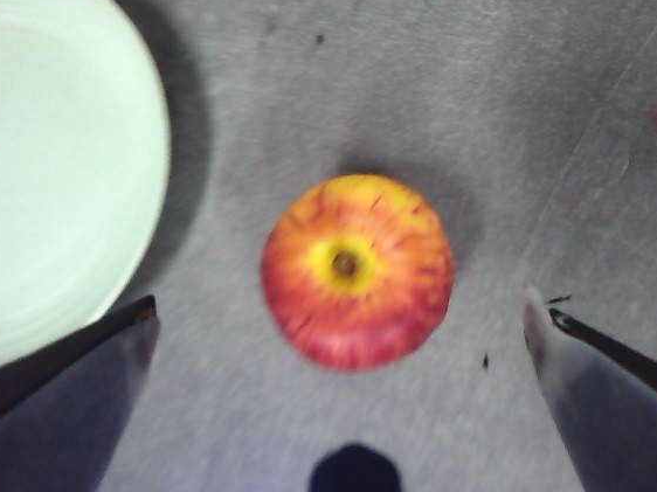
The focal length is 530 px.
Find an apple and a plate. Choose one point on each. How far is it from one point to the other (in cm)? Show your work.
Apple: at (357, 270), depth ~ 17.4 cm
Plate: at (69, 120), depth ~ 24.8 cm
Difference across the image ~ 14.7 cm
Depth difference = 24.8 - 17.4 = 7.4 cm
Total distance = sqrt(difference across the image**2 + depth difference**2) = sqrt(14.7**2 + 7.4**2) = 16.5 cm
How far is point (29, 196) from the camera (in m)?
0.244
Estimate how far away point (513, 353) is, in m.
0.232
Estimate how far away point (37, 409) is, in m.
0.085
